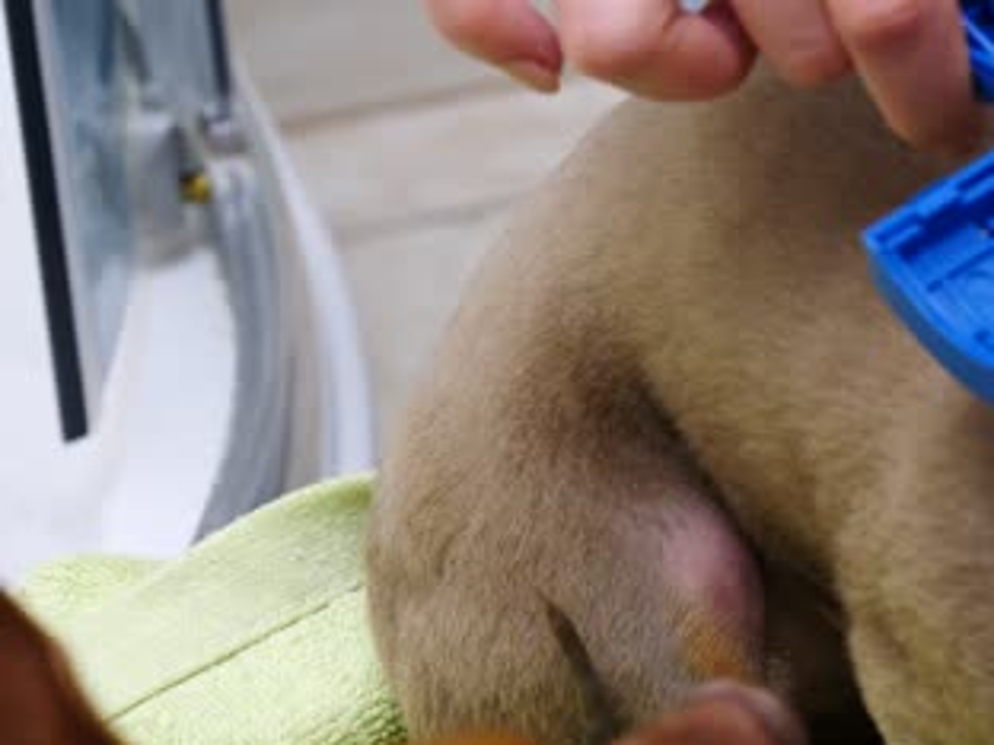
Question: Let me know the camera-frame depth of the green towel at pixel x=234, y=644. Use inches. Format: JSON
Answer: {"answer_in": 31.4}

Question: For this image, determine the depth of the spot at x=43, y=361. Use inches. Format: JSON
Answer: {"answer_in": 35.3}

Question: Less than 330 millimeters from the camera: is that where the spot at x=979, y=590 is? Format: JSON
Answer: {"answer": false}

